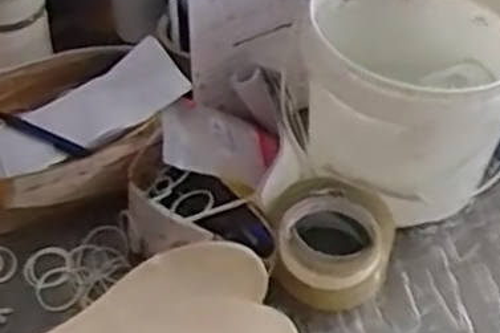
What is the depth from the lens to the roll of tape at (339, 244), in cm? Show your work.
Edge pixels: (331, 177), (331, 311)
True span across the view ≈ 12.3 cm
Span in the image = 311 − 177 = 134 px
Focal length ≈ 800 px
Distance from the camera = focal length × true span / span in the image = 800 × 12.3 / 134 = 73.4 cm
